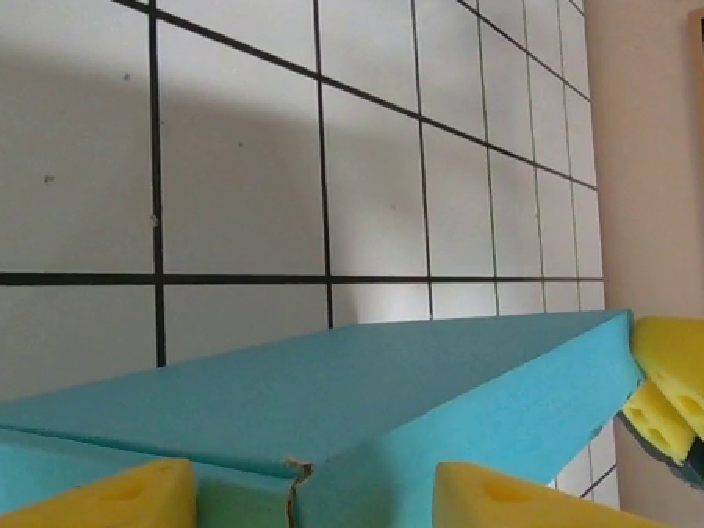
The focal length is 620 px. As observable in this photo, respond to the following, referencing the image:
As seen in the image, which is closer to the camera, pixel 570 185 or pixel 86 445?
pixel 86 445

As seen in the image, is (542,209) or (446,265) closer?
(446,265)

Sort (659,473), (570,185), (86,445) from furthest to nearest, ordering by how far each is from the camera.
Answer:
(659,473)
(570,185)
(86,445)

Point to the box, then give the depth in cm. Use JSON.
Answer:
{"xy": [324, 389], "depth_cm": 14.0}

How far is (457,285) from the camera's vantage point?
16.23 inches

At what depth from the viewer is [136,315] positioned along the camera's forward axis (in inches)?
8.31

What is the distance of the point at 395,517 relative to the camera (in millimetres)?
97

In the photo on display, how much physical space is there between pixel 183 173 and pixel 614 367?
0.166m

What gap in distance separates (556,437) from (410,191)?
22.9 centimetres

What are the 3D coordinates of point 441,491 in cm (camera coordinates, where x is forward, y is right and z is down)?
(8.9, 1.3, 3.2)

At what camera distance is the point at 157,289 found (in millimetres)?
219

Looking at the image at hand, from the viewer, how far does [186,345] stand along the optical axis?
0.746ft

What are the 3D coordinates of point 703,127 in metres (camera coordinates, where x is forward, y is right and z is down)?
(0.691, 0.376, -0.146)

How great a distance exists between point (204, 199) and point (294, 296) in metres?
0.065

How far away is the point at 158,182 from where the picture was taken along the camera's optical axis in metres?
0.223

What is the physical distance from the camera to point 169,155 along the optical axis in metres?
0.228

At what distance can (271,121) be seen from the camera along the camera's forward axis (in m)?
0.276

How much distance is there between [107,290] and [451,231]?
0.258 m
